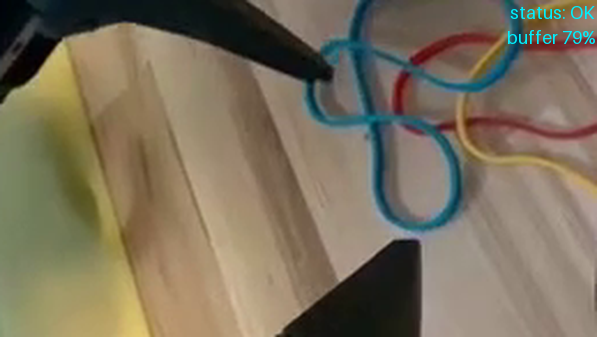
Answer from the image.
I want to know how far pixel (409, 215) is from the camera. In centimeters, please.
20.8 centimeters
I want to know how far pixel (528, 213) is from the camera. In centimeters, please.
18.1 centimeters
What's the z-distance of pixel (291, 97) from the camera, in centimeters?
24.6 centimeters
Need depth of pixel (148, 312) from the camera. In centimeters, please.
27.9 centimeters
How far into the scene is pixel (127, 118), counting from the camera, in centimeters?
30.5 centimeters
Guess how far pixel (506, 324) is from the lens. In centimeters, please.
18.1 centimeters
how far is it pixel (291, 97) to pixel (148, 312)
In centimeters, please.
9.4 centimeters
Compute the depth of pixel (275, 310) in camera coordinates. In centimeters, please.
23.6 centimeters
